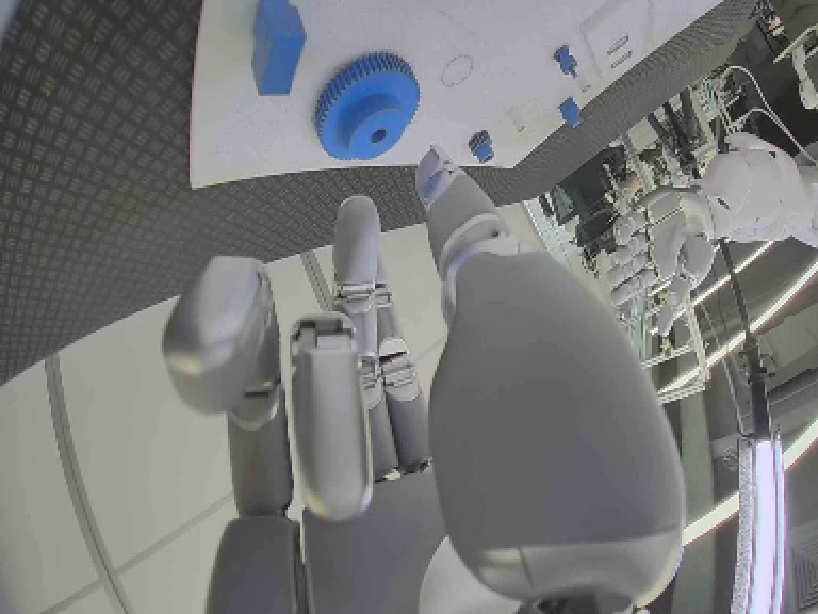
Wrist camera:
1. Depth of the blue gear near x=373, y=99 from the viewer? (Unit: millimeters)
Approx. 128 millimeters.
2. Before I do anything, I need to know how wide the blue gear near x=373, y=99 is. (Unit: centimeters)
Approx. 5.7 centimeters.
